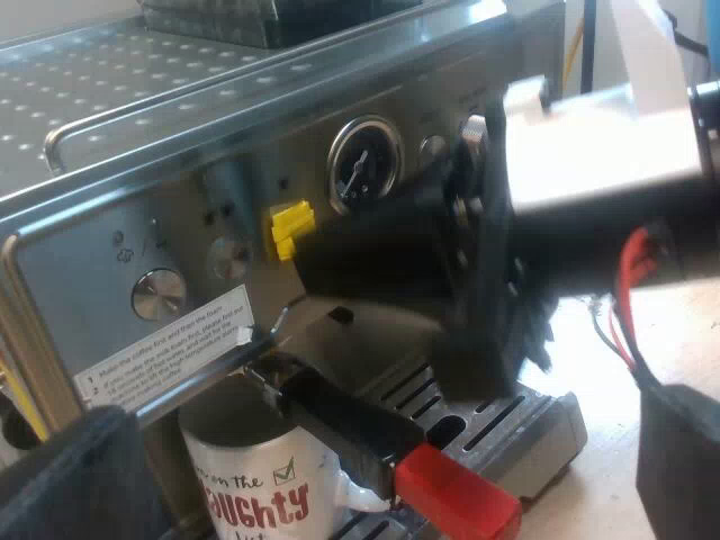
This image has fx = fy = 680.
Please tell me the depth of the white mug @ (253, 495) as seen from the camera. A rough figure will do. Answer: 14 inches
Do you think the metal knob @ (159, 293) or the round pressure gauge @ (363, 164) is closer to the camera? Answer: the metal knob
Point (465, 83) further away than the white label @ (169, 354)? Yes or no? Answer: yes
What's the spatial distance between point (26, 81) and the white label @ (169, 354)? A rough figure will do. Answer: 6 inches
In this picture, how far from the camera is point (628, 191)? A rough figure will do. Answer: 8 inches
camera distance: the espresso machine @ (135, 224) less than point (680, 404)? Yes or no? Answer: no
